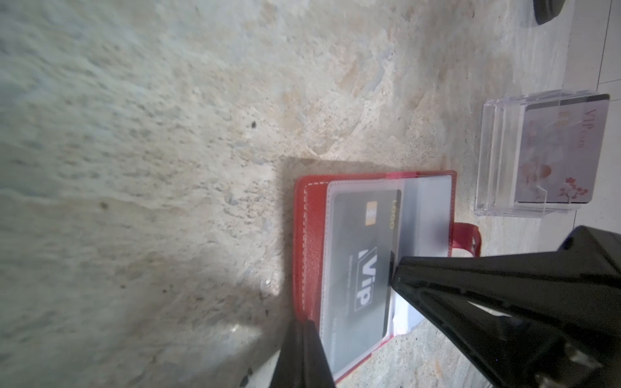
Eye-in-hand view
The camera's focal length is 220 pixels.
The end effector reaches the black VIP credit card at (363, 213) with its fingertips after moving 3 cm to the right, 4 cm up and 3 cm forward.
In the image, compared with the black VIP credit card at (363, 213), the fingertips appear lower.
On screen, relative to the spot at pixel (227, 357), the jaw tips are higher.
